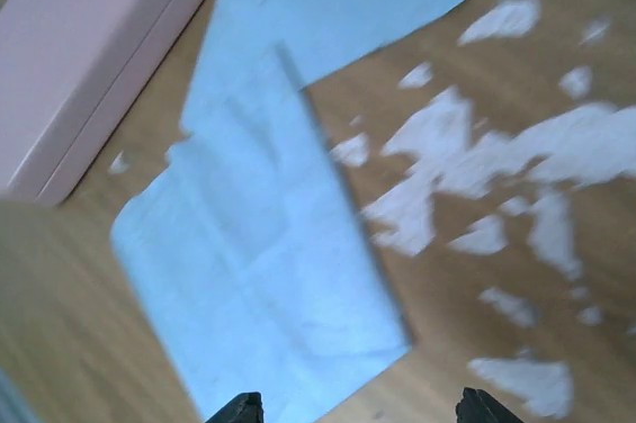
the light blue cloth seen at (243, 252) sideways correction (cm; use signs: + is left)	5.1
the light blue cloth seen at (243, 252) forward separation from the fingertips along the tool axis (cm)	10.2
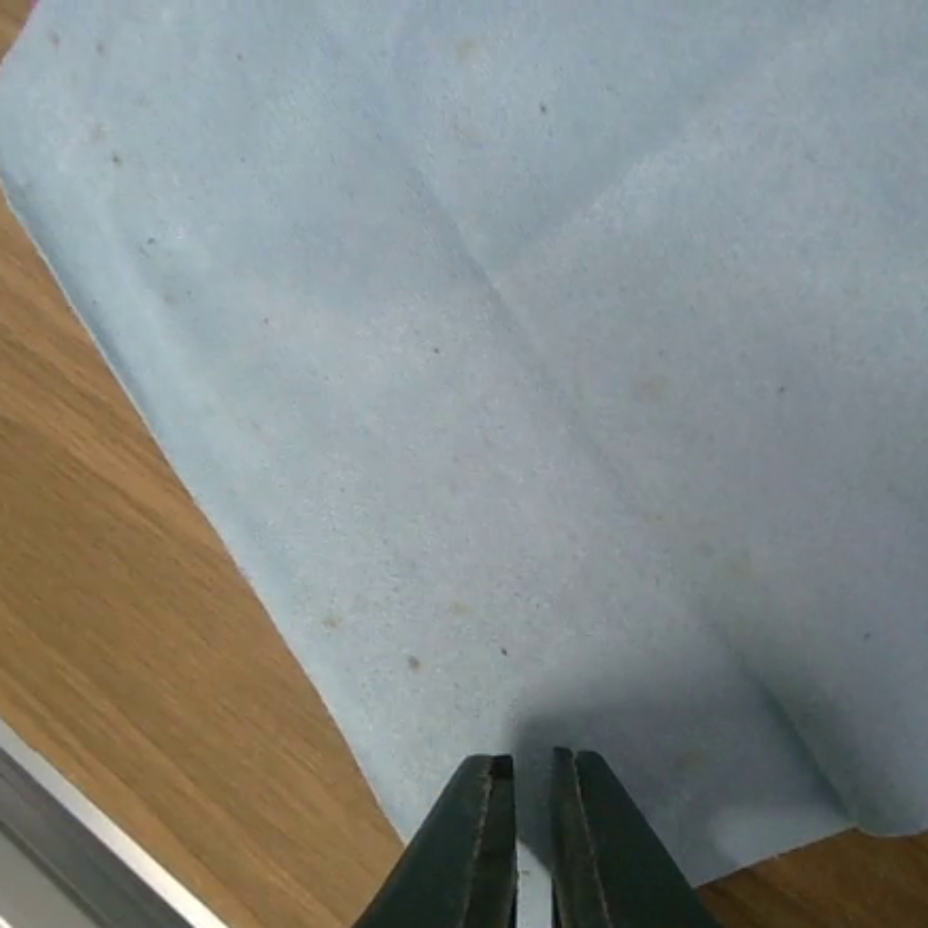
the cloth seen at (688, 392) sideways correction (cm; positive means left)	-1.6
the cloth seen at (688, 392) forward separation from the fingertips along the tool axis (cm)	1.0
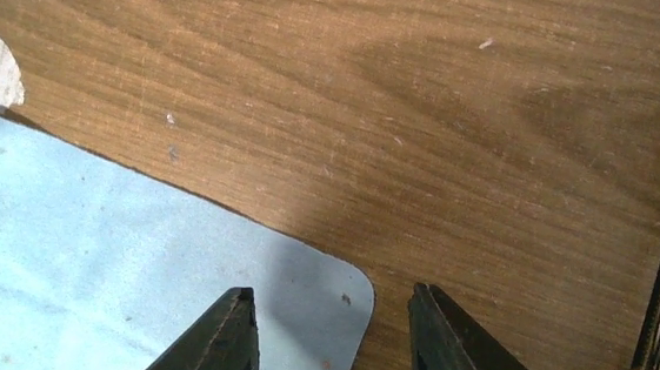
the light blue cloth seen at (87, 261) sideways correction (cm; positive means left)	6.1
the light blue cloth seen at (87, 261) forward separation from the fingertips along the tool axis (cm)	1.8
